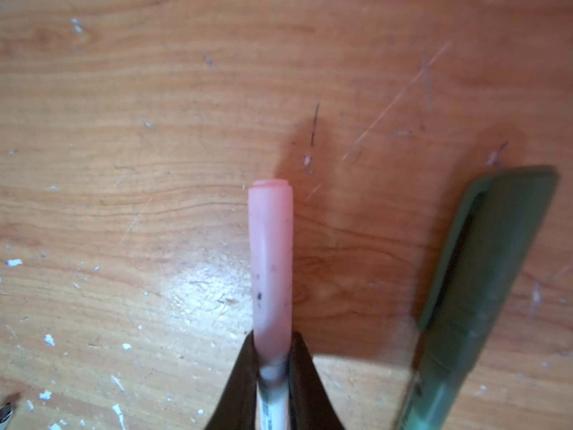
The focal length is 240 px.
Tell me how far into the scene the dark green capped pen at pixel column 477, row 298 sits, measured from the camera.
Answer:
Close to 7.1 cm.
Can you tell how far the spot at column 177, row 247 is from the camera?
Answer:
That's 9.4 cm.
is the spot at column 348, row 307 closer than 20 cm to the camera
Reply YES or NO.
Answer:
YES
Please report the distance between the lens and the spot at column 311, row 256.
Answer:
I'd say 8.6 cm.
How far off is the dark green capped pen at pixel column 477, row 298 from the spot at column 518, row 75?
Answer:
They're about 5.6 cm apart.
